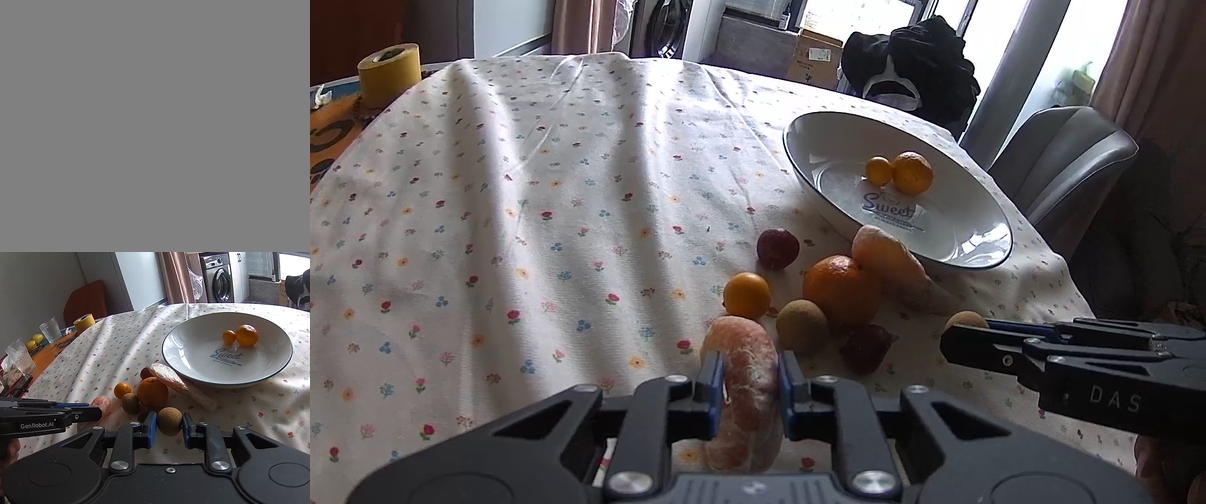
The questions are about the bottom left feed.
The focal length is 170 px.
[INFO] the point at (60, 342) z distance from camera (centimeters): 64.1
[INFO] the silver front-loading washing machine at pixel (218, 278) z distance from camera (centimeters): 152.3
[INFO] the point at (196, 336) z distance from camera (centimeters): 31.6
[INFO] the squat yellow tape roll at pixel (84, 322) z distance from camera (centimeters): 58.5
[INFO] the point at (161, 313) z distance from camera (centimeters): 47.9
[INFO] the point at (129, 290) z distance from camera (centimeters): 100.1
